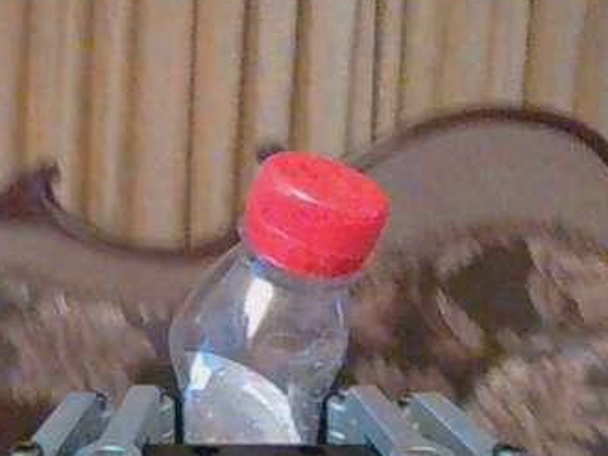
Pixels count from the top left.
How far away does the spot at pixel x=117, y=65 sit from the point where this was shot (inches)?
85.8 inches

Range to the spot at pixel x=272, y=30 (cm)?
212.1 centimeters

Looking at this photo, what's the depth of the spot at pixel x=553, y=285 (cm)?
137.4 centimeters

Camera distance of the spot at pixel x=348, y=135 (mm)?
2152 millimeters

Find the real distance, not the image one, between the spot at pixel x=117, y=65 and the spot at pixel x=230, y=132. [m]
0.409 meters

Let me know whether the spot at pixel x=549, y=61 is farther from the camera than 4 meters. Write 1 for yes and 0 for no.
0

